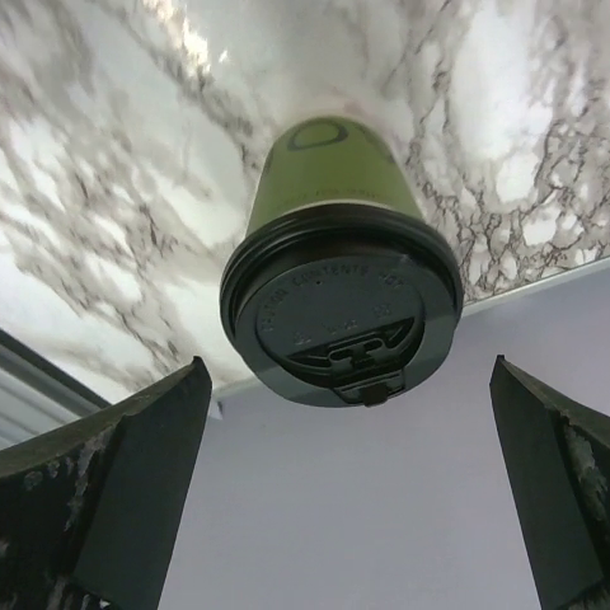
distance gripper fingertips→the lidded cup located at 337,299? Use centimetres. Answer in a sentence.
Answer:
The separation between the fingertips and the lidded cup located at 337,299 measures 2.9 centimetres.
